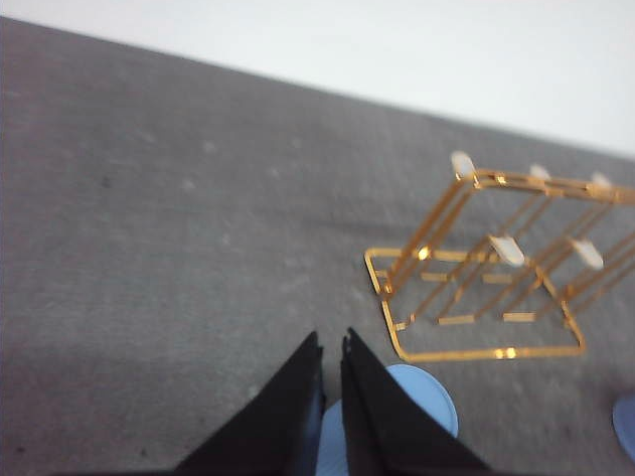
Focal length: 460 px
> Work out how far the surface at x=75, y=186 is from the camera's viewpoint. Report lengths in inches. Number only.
17.6
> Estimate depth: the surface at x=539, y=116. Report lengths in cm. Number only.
80.0
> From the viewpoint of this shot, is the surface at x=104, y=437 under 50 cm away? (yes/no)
yes
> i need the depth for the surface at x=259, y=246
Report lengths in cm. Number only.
46.3
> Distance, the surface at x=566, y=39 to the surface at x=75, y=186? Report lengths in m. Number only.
0.711
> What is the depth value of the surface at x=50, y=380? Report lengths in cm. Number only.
32.6
